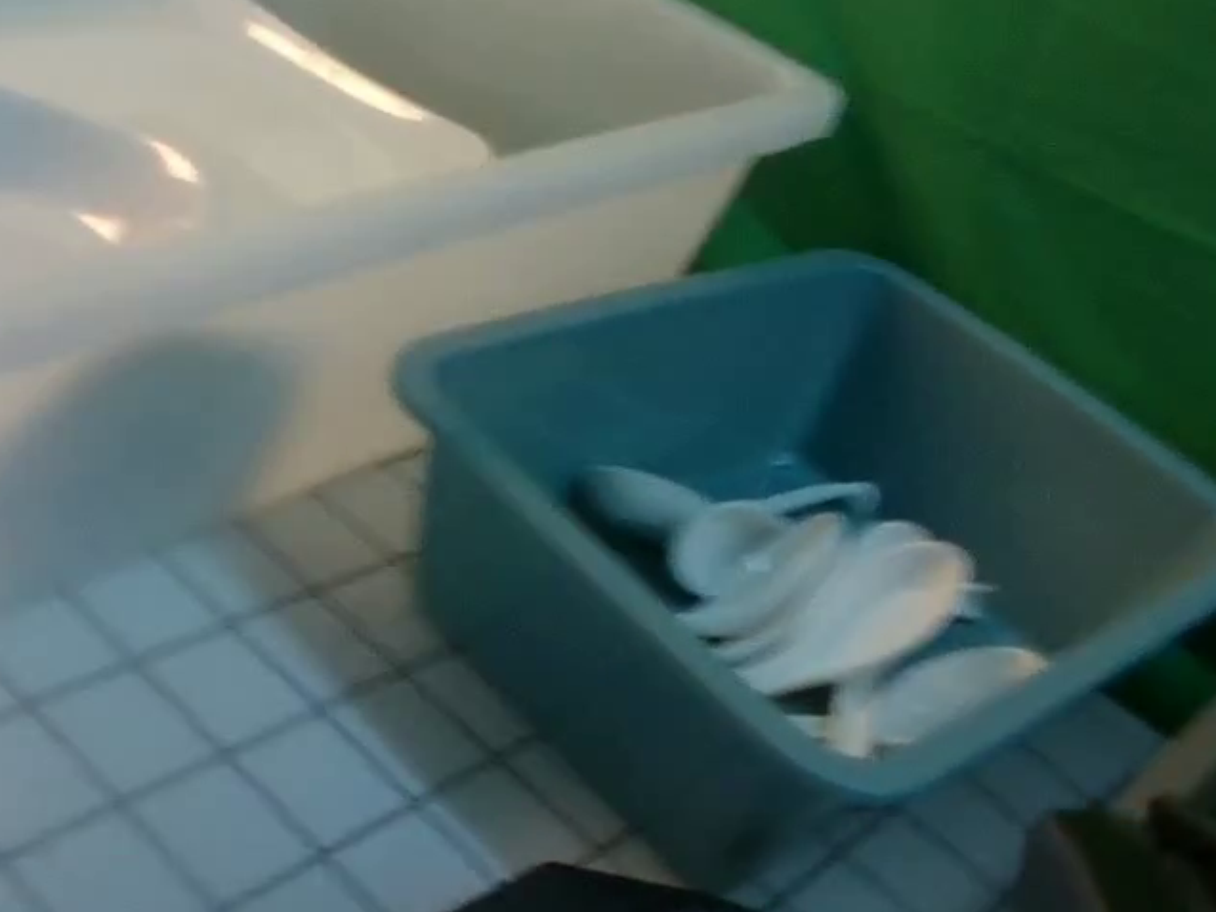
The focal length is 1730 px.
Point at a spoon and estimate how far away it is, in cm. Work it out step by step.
Location: (896, 588)
Opposite edges: (825, 588), (897, 657)
Size in the image = √((897 − 825)² + (657 − 588)²) = 100 px
Actual size ≈ 3.6 cm
Distance from the camera = focal length × actual size ÷ size in the image = 1730 × 3.6 ÷ 100 = 62.3 cm
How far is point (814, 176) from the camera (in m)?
0.774
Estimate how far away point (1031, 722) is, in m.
0.515
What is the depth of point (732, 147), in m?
0.668
